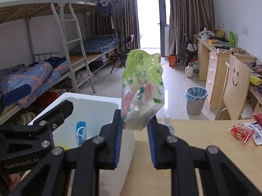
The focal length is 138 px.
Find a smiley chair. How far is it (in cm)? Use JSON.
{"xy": [234, 86], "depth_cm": 75.2}
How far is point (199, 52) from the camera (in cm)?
221.1
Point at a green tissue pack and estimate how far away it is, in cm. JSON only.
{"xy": [142, 86], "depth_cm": 10.9}
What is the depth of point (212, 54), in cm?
146.9
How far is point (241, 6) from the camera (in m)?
1.30
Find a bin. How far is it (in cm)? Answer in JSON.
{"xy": [195, 100], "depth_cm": 137.4}
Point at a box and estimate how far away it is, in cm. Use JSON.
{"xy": [80, 96], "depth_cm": 29.6}
